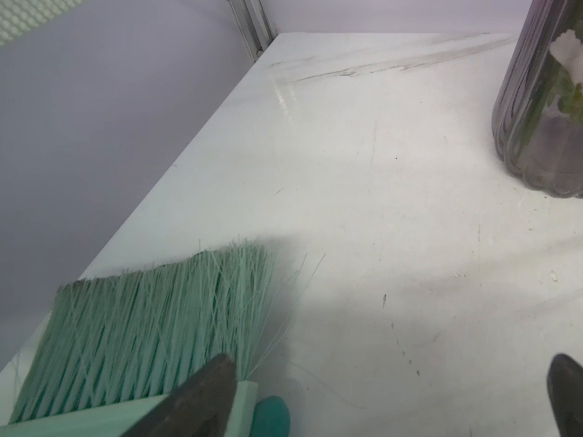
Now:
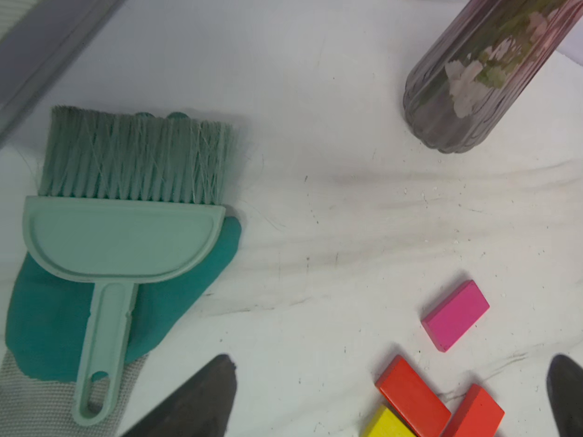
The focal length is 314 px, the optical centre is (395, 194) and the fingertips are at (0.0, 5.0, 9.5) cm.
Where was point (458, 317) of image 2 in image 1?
out of view
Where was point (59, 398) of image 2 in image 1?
out of view
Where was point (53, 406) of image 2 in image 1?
out of view
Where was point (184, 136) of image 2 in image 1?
[198, 281]
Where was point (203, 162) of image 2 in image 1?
[221, 311]
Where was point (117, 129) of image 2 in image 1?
[119, 296]
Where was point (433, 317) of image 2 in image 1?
out of view
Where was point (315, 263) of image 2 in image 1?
out of view
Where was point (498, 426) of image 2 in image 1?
out of view
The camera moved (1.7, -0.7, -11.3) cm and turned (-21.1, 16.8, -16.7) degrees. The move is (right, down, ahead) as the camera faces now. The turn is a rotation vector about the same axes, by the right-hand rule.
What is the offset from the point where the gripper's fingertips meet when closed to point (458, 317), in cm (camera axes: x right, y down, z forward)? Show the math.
Match in image 1: out of view, so can't triangulate
Depth by eye ≈ 28.1 cm
Right of the camera ≈ 5.6 cm
Down from the camera ≈ 10.3 cm
Offset = (right, down, depth) - fingertips = (5.6, 10.3, 28.1) - (0.0, 5.0, 9.5) = (5.6, 5.3, 18.6) cm
Between the fingers? no
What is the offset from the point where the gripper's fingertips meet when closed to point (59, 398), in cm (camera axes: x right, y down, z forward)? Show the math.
Match in image 1: out of view, so can't triangulate
Depth by eye ≈ 19.2 cm
Right of the camera ≈ -20.6 cm
Down from the camera ≈ 11.7 cm
Offset = (right, down, depth) - fingertips = (-20.6, 11.7, 19.2) - (0.0, 5.0, 9.5) = (-20.6, 6.7, 9.7) cm
Between the fingers? no
